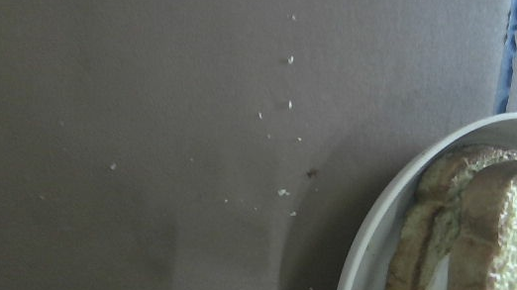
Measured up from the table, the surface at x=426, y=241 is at 2.5 centimeters.
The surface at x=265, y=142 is 0.0 centimeters above the table.
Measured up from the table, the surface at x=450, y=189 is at 2.8 centimeters.
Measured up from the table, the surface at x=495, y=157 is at 3.0 centimeters.
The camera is 18.2 centimeters above the table.
